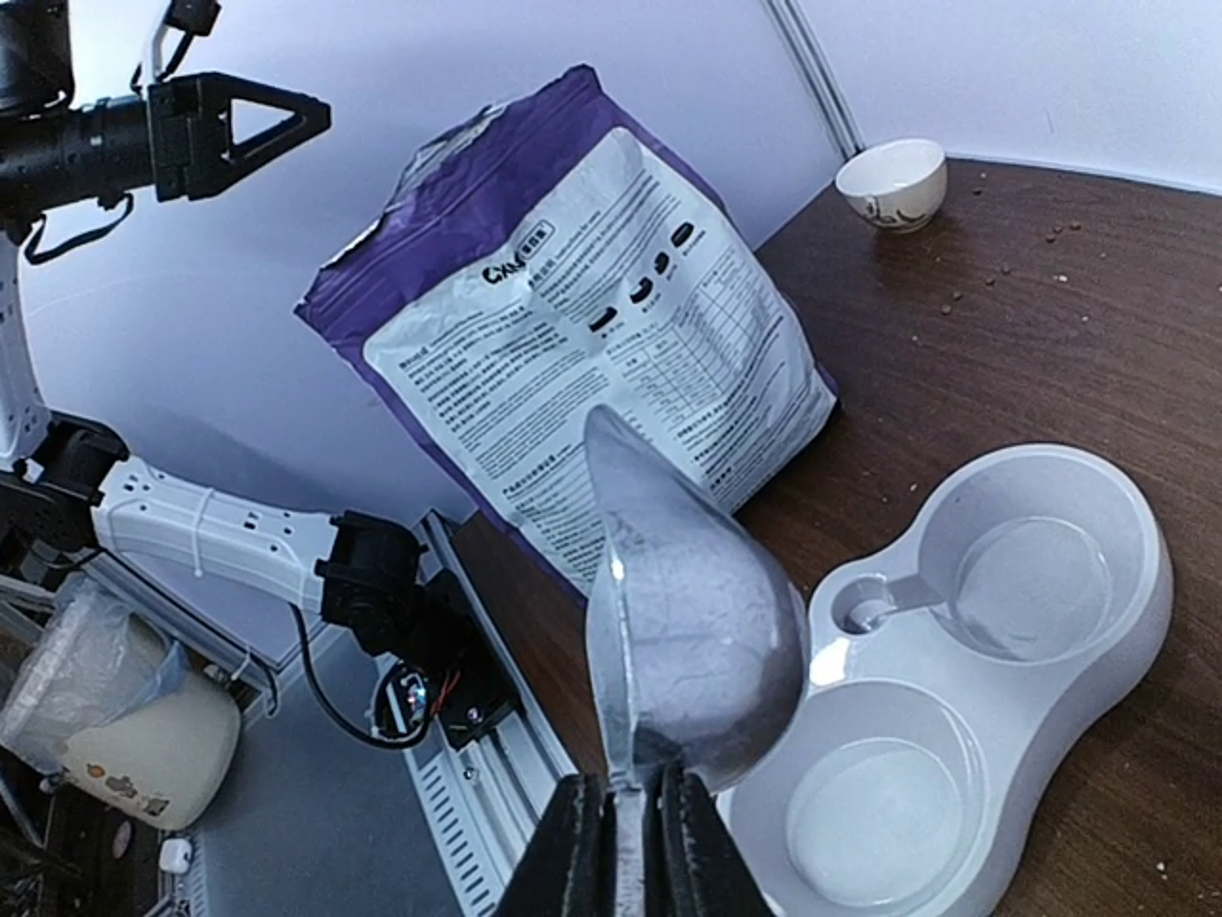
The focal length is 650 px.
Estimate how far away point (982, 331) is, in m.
0.452
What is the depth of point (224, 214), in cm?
50.6
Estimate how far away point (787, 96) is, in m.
0.737
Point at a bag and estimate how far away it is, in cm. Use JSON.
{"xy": [548, 268], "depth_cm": 32.5}
